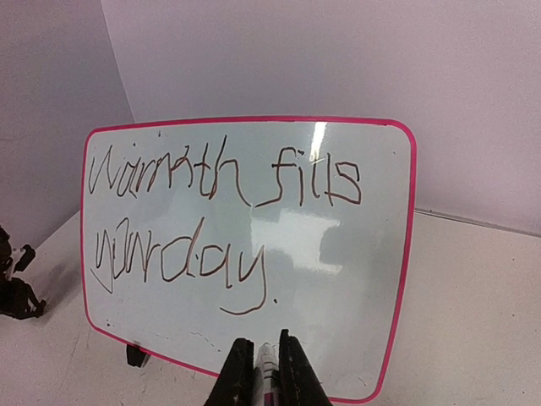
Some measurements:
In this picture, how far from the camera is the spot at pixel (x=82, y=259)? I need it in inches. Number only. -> 14.6
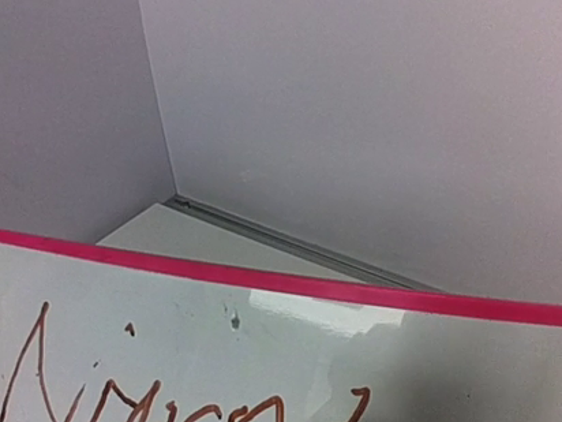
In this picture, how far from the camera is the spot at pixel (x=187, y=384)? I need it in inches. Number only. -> 5.9
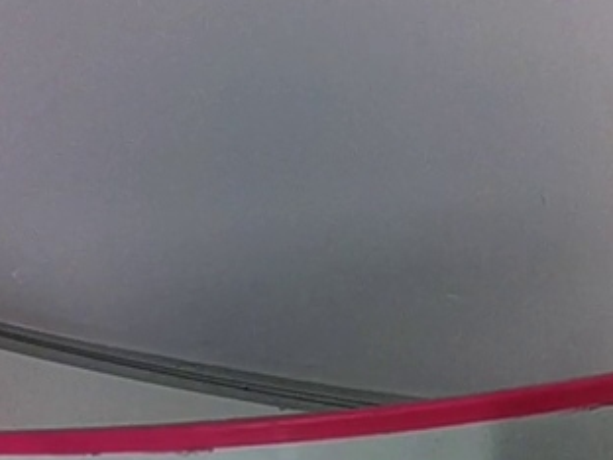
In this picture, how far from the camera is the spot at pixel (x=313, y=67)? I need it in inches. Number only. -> 16.1
